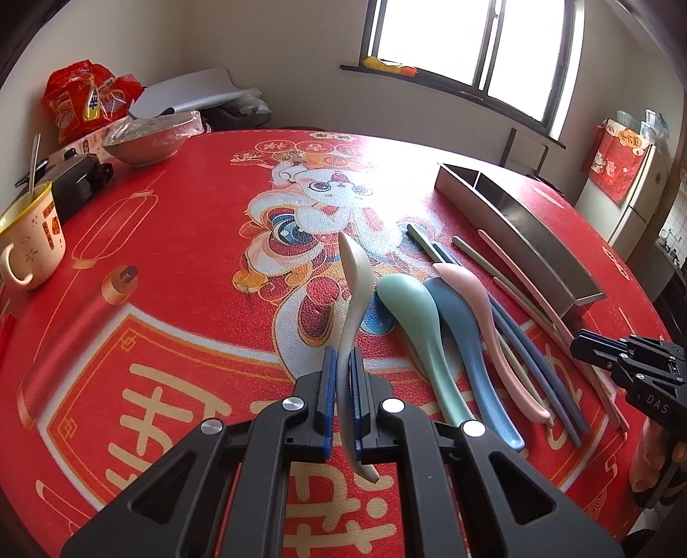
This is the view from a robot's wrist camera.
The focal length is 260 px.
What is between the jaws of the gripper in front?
a whitish spoon
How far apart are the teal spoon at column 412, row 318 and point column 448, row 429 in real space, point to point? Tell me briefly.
9.5cm or so.
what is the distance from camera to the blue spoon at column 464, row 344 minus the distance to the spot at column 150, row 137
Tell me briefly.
Approximately -12.5cm.
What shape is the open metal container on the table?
a long rectangular box
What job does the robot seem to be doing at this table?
sorting utensils, likely into the tray
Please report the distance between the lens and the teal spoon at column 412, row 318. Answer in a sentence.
Its depth is about 16.1cm.
